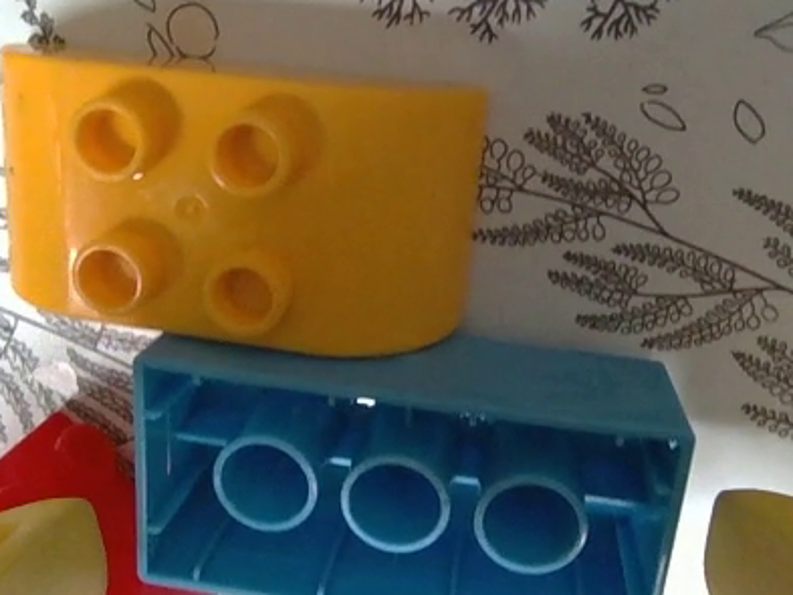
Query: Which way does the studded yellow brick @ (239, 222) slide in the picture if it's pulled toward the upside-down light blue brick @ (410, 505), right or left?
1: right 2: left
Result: 1
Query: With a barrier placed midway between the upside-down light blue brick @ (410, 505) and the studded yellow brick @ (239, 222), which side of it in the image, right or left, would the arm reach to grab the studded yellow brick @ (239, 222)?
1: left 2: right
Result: 1
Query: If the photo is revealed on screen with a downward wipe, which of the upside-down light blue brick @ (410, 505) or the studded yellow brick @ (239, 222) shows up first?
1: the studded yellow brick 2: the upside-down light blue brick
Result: 1
